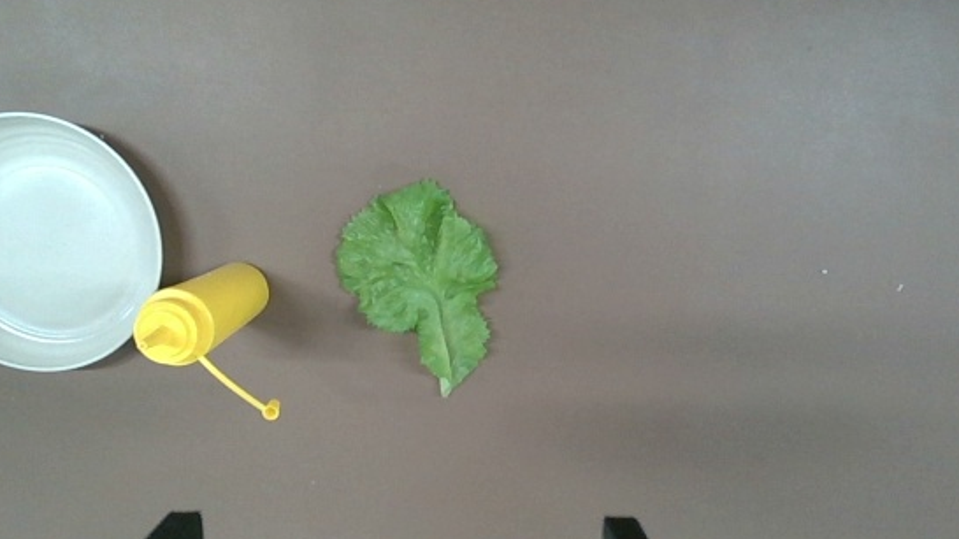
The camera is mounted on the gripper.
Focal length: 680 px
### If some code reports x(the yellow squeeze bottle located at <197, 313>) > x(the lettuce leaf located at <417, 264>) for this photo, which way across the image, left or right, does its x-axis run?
left

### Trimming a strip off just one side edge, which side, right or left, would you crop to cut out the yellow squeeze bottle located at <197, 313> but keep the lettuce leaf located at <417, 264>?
left

